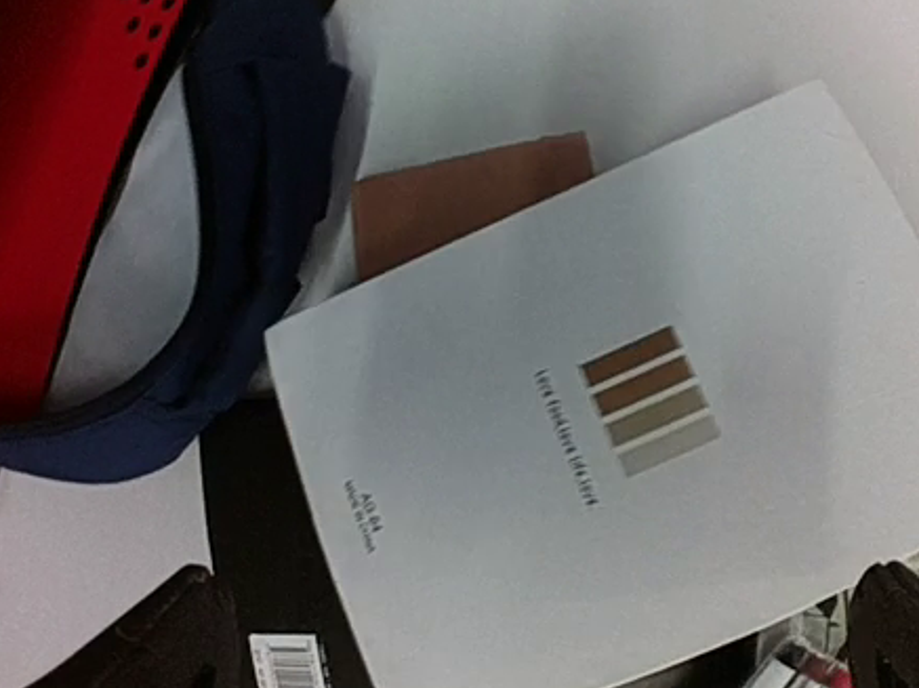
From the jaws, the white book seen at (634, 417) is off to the right as seen in the photo.
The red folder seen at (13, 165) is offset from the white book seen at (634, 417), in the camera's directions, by 29.1 centimetres left, 9.3 centimetres up and 7.1 centimetres forward.
